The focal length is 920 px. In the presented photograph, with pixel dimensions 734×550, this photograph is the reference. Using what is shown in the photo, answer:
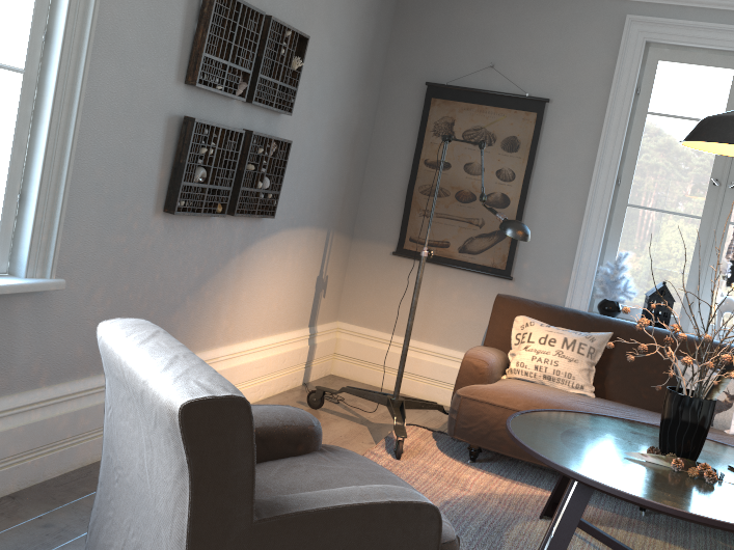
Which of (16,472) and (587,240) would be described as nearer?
(16,472)

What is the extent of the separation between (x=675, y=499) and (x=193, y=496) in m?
1.73

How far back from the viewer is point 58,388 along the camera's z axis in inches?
133

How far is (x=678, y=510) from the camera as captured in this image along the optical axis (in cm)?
294

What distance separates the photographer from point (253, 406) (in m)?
2.93

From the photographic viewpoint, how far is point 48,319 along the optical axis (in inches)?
128

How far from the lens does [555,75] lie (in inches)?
224

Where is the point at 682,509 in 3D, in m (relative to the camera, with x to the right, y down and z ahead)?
(0.98, 0.73, 2.97)

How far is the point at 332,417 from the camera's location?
5.10m

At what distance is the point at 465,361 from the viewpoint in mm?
4769

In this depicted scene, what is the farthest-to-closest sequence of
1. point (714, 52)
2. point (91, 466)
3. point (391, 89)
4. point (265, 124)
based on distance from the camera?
point (391, 89)
point (714, 52)
point (265, 124)
point (91, 466)

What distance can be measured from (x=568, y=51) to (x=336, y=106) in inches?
58.1

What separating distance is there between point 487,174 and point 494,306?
38.1 inches

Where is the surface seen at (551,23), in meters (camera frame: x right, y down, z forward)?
(1.13, -1.54, 5.70)

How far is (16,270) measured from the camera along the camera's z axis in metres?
3.06

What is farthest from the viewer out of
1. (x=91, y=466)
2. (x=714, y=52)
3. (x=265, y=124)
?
(x=714, y=52)

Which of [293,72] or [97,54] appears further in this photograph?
[293,72]

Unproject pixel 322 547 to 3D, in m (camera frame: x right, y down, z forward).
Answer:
(-0.11, 0.65, 2.21)

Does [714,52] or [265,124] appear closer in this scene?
[265,124]

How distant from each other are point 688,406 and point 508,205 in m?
2.51

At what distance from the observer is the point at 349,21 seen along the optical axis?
17.4 ft

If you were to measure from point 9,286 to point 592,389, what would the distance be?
3088 mm

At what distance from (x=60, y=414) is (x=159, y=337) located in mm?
1147
